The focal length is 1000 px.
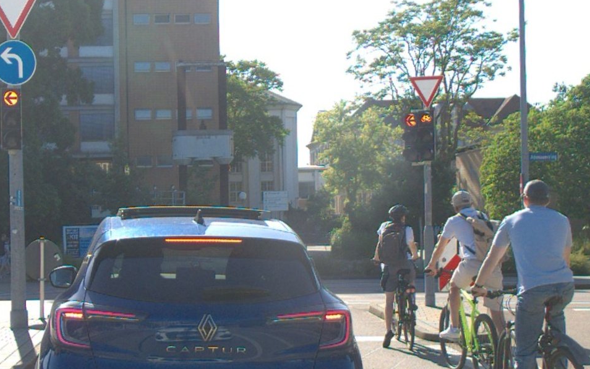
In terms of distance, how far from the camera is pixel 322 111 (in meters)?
79.7

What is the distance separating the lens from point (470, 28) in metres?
73.3

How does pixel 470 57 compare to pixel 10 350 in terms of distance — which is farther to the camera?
pixel 470 57

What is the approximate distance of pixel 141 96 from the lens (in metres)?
79.0

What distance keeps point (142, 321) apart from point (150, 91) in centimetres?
7539

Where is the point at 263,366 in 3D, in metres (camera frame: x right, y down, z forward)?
(-0.15, 0.85, 4.89)

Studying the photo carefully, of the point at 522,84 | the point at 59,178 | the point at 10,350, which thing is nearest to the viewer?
the point at 10,350

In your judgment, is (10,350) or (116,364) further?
(10,350)

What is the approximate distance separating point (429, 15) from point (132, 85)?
23674 millimetres

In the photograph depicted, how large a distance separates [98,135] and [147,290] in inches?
2965

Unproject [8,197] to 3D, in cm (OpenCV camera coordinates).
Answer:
(-1509, 62, 5149)

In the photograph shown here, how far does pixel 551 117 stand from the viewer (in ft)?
149

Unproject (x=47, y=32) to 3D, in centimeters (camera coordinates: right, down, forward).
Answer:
(-1334, -784, 5313)

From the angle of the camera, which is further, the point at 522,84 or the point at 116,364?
the point at 522,84

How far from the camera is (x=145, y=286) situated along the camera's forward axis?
16.1 feet

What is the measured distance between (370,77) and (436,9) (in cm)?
642

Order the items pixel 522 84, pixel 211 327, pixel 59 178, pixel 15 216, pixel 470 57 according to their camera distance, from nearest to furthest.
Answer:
pixel 211 327 < pixel 522 84 < pixel 15 216 < pixel 59 178 < pixel 470 57

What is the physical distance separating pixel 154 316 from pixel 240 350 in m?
0.45

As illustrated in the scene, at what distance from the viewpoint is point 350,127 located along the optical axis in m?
80.0

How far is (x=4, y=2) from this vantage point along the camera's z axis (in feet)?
44.3

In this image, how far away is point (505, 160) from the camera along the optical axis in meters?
47.0

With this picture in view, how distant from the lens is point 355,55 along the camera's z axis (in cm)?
7044

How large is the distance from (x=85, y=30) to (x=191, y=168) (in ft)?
47.9
